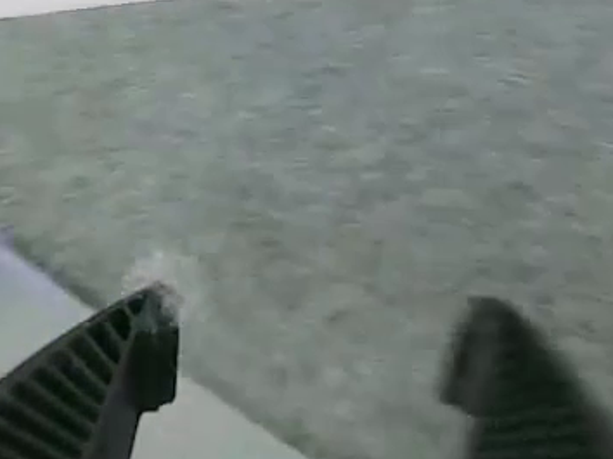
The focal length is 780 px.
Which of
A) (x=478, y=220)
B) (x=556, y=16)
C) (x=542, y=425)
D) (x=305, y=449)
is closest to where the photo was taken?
(x=542, y=425)

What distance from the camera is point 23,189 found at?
37.1 cm

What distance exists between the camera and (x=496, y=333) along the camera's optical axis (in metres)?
0.115

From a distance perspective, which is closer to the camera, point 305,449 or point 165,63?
point 305,449

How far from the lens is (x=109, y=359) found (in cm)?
11.0

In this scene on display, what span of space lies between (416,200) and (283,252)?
6.3 centimetres

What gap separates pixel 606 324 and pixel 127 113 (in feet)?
0.817

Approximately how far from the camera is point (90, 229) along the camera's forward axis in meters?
0.350

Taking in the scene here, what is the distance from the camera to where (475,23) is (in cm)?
43.4

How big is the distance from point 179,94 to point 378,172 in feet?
0.407

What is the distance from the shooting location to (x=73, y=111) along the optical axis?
0.412 meters

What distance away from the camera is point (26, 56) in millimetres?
454

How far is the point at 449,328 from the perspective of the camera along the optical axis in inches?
11.84

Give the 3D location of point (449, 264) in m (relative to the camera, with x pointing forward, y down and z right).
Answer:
(0.321, 0.013, 0.057)

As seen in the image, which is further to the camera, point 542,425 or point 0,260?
point 0,260

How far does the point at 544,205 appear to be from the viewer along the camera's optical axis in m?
0.338

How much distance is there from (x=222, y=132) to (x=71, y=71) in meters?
0.114

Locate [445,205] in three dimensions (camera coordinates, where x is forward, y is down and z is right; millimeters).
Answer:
(343, -11, 60)

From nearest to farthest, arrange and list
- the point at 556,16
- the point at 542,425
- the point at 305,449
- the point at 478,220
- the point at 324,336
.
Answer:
1. the point at 542,425
2. the point at 305,449
3. the point at 324,336
4. the point at 478,220
5. the point at 556,16

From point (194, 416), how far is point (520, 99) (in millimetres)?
219

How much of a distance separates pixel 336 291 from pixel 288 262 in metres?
0.026

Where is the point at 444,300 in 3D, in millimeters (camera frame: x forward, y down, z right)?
(309, 27, 52)

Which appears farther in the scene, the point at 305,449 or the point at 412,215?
the point at 412,215
